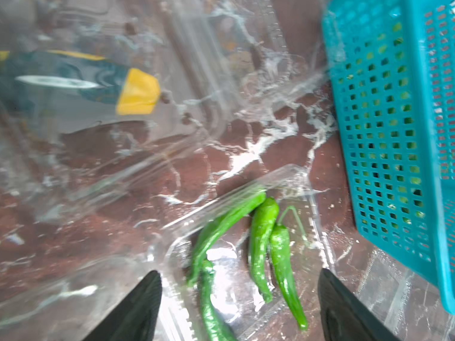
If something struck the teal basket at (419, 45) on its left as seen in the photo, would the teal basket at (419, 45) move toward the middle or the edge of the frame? the edge
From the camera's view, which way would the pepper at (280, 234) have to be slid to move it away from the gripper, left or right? right
